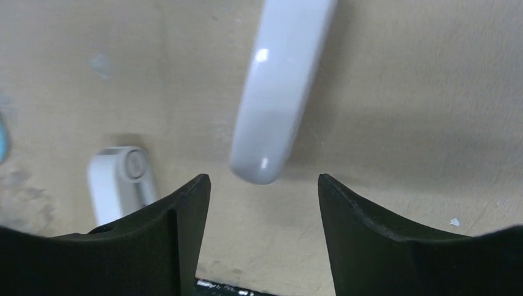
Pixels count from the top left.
Question: I'd like the distance from the camera to the long white bar located at x=280, y=81. Give it in cm. No need to be exact. Use a full sentence.
Answer: Seen from the camera, the long white bar located at x=280, y=81 lies at a depth of 12 cm.

